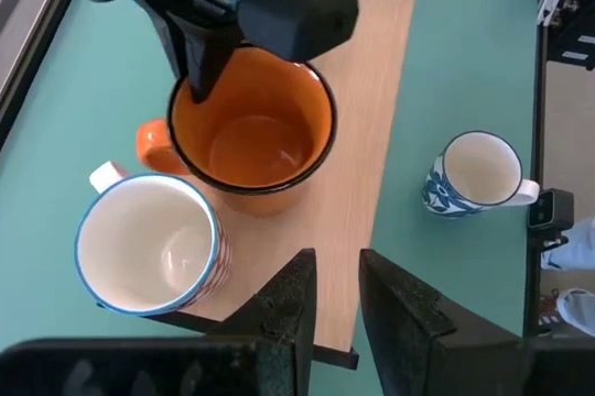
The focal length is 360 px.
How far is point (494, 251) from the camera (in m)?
0.45
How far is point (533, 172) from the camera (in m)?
0.48
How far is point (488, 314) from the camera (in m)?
0.43
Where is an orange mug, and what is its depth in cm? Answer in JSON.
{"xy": [248, 139], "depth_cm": 29.7}
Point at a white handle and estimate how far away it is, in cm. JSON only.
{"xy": [110, 172], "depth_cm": 23.0}
